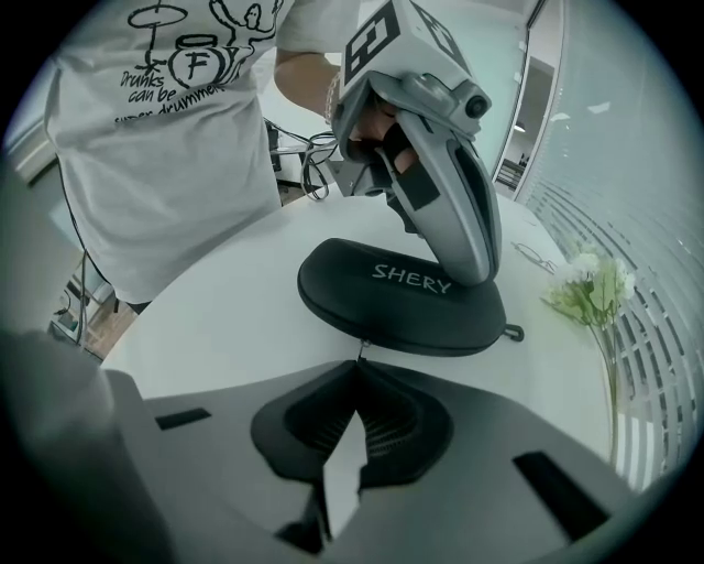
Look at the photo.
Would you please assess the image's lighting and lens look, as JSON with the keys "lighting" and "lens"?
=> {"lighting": "bright", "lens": "fisheye with dark corners"}
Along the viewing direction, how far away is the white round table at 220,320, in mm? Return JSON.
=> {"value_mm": 173}
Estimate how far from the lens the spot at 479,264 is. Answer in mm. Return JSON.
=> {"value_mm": 96}
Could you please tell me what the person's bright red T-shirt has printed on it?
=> The T-shirt is actually white, and it has a black line drawing of a drummer with some writing.
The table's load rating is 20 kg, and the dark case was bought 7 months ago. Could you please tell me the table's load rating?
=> 20 kg
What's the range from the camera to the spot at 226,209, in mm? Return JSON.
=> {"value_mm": 278}
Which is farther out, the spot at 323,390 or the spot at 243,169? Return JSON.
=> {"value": "spot at 243,169"}
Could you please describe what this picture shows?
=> A fisheye view shows a person in a white printed T-shirt using a grey hand-held gripper at a dark zippered case on a white table, with white flowers to the right and part of another gripper in the foreground.
